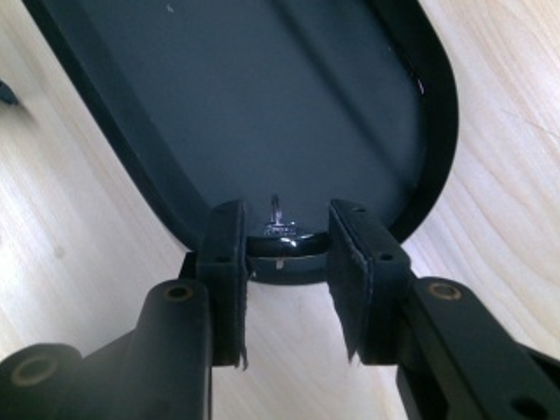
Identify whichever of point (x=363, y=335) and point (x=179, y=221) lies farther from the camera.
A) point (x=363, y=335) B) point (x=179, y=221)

B

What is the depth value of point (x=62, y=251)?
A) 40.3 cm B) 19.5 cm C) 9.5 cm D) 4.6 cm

B

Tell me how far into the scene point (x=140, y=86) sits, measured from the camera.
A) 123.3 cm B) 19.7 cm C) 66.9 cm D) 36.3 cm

B

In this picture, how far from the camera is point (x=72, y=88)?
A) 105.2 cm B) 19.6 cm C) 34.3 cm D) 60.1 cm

B

